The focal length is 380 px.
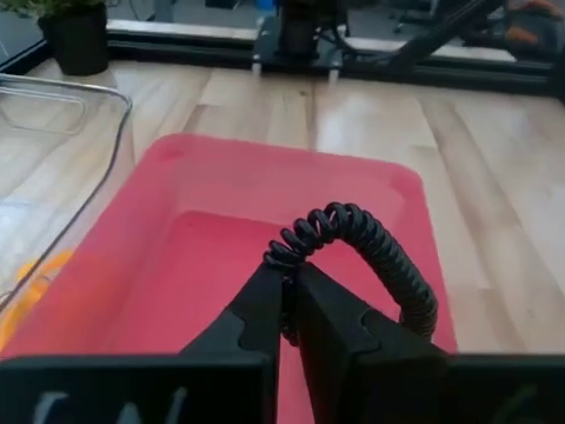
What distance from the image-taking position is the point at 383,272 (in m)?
0.114

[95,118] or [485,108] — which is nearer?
[95,118]

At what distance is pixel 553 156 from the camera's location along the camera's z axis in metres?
0.440

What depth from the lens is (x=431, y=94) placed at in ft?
1.782

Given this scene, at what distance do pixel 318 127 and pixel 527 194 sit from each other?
0.723ft

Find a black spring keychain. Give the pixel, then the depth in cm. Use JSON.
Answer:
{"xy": [351, 224], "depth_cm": 10.7}

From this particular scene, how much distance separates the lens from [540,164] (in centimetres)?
42.5

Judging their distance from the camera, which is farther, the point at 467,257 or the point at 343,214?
the point at 467,257

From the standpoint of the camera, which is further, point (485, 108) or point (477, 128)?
point (485, 108)

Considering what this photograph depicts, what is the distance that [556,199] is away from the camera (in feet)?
1.238

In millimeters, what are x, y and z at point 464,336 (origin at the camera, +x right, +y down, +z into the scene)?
(117, 80, 252)

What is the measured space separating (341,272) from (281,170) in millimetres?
87

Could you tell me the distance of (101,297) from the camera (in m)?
0.216

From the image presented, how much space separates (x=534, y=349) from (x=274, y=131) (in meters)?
0.309

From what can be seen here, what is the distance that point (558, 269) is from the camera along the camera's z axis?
307 mm

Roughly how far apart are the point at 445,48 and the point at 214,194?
49.2 centimetres

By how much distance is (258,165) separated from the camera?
28.2 cm

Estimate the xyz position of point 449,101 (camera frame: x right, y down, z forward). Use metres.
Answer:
(0.223, -0.148, 0.530)
